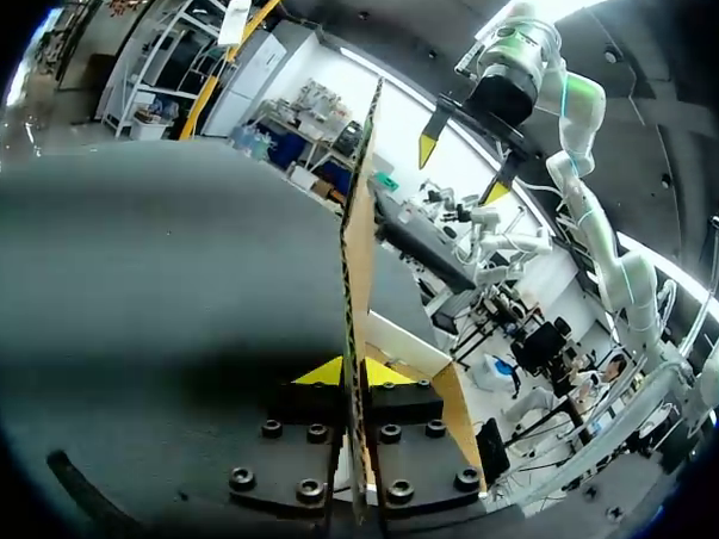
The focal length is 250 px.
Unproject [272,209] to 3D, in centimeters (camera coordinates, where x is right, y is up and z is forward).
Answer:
(-15.9, 11.0, 43.2)

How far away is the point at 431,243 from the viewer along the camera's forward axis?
1.49 meters

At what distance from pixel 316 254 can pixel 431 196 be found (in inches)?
74.38

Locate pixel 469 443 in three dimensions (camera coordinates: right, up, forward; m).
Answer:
(0.115, -0.181, 0.198)

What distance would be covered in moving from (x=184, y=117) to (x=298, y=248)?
132.59 inches

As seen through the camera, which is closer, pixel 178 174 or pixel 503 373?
pixel 178 174

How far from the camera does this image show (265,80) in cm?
323.3

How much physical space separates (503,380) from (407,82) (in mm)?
4740

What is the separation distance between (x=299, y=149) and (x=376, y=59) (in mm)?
2257

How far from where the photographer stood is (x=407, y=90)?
3.67 m

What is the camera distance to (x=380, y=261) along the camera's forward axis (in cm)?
58.2

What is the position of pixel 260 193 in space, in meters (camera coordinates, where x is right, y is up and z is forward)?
(-0.195, 0.150, 0.455)

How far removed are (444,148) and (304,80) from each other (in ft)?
10.07

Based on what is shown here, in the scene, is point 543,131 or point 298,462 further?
point 543,131

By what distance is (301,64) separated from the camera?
364.2 centimetres

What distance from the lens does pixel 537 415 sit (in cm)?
209.8

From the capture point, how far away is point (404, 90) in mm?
3715

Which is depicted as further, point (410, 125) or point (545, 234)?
point (410, 125)

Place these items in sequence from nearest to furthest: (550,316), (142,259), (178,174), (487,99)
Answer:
(142,259) < (487,99) < (178,174) < (550,316)

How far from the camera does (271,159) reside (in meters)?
3.95

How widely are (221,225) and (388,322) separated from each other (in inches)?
9.52

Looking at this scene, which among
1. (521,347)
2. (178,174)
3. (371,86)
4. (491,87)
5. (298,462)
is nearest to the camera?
(298,462)

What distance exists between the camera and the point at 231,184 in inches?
16.04
